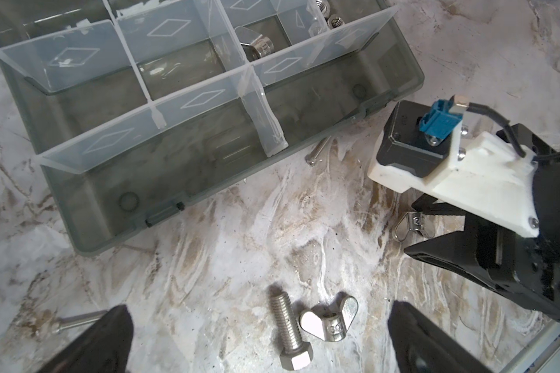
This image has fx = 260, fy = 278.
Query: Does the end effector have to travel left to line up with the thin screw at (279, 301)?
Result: No
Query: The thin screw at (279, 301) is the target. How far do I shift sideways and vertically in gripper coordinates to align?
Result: Move the gripper 14 millimeters right and 96 millimeters down.
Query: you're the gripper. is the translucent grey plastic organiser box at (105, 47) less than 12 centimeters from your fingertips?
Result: No
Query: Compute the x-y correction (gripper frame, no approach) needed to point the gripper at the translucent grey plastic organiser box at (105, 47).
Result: Move 117 millimeters left and 76 millimeters up.
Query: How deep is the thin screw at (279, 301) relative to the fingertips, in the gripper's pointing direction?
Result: Estimated 84 millimeters.
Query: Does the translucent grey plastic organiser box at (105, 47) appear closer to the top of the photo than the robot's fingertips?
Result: Yes.
